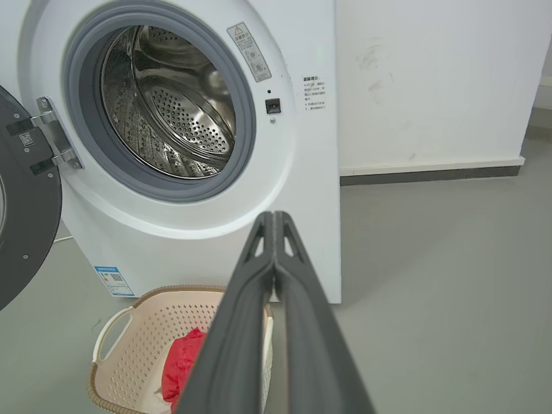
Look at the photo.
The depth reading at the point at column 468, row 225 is 87 cm.
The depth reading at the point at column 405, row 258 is 80 cm.
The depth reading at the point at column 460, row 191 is 101 cm.
